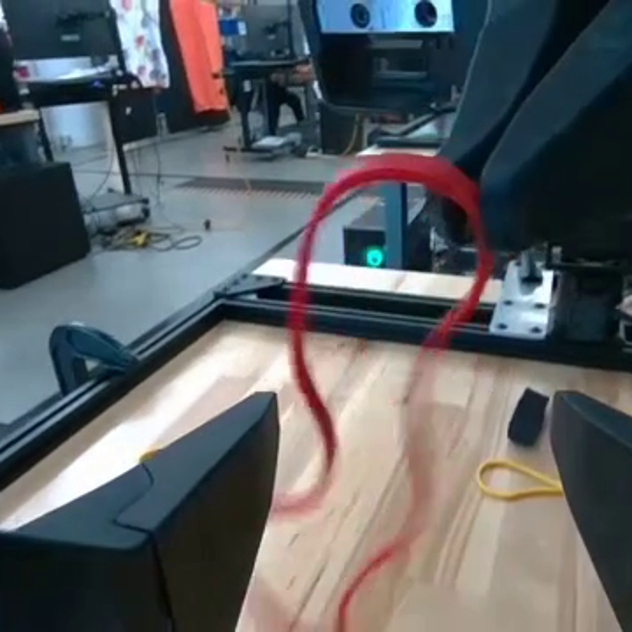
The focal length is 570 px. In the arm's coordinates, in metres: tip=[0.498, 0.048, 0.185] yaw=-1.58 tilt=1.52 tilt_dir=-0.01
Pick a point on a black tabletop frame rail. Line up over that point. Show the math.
Black tabletop frame rail: at (385, 316)
Where the gripper would land: below the image
Offset right in the image: about -0.002 m
Offset up in the image: about 0.421 m
Image right, in the arm's axes = (cos(yaw), sin(yaw)) = (cos(-1.58), sin(-1.58)) = (-0.009, -1.000)
Image up, in the arm's axes = (-sin(yaw), cos(yaw)) = (1.000, -0.009)
Move = offset right * image right + offset up * image up = -0.002 * (-0.009, -1.000) + 0.421 * (1.000, -0.009) = (0.421, -0.002) m
Target = tip + move = (0.498, 0.048) + (0.421, -0.002) = (0.919, 0.046) m
Distance to move = sqrt(0.421^2 + (-0.002)^2) = 0.421 m
Lined up before moving (within 0.02 m)? 0.421 >= 0.02, so no
